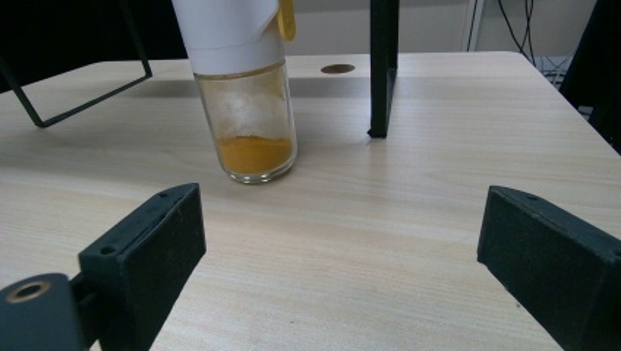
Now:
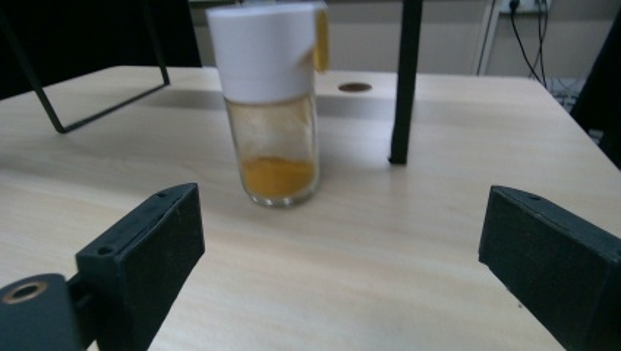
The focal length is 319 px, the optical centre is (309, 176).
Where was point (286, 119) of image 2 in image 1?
[257, 91]
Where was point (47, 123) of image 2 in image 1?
[26, 119]
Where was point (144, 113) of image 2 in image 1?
[125, 104]
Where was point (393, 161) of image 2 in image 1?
[373, 135]
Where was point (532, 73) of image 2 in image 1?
[520, 52]
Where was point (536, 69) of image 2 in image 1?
[525, 48]
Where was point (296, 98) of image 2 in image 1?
[266, 69]
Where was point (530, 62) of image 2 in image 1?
[519, 41]
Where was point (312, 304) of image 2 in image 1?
[289, 272]
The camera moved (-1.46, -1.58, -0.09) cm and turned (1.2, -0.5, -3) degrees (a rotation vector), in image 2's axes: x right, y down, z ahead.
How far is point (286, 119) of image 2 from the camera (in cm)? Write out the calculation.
Match in image 1: (257, 91)
Lens distortion: small
Corrected for the turn = (257, 91) rotated by (-1.2, 0.5, 3) degrees = (264, 96)
Parallax in y = 96 - 119 = -23 px
Pixels from centre = 96 - 176 = -80 px
Depth = (focal length × move down - pixels from centre × move ahead) / parallax = (319 × (-1.58) - (-80) × (-0.09)) / (-23) = (-504.02 - 7.2) / (-23) = -511.22 / (-23) = 22.2 cm
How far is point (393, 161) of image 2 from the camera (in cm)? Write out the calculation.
Match in image 1: (373, 135)
Lens distortion: small
Corrected for the turn = (373, 135) rotated by (-1.2, 0.5, 3) degrees = (378, 145)
Parallax in y = 145 - 161 = -16 px
Pixels from centre = 145 - 176 = -31 px
Depth = (focal length × move down - pixels from centre × move ahead) / parallax = (319 × (-1.58) - (-31) × (-0.09)) / (-16) = (-504.02 - 2.79) / (-16) = -506.81 / (-16) = 31.7 cm
